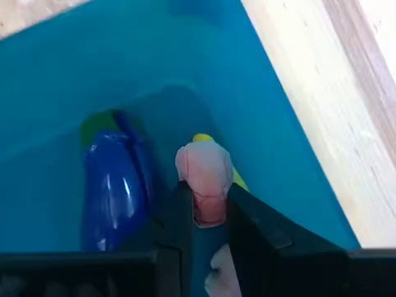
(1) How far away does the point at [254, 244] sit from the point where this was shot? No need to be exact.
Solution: Estimated at 0.07 meters.
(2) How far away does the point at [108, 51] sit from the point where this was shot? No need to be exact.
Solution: Estimated at 0.14 meters.
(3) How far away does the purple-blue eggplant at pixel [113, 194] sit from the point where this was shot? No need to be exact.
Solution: Estimated at 0.12 meters.
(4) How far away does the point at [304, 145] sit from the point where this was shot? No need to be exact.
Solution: Estimated at 0.15 meters.
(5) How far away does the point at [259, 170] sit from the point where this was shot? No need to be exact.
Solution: Estimated at 0.14 meters.
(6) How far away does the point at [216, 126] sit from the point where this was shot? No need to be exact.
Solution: Estimated at 0.14 meters.
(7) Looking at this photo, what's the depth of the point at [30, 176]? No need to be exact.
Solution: Estimated at 0.14 meters.
